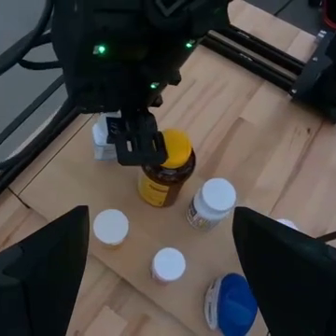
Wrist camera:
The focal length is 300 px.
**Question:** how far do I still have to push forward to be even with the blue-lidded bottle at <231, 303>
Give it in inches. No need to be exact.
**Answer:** 6 in

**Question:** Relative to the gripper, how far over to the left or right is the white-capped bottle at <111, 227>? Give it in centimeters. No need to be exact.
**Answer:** left 5 cm

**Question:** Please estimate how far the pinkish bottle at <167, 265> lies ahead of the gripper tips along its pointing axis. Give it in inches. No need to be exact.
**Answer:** 8 in

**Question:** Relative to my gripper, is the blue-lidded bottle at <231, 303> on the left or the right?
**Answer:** right

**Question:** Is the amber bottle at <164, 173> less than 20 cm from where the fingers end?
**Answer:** no

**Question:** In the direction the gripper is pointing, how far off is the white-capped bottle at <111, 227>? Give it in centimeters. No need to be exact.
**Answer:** 24 cm

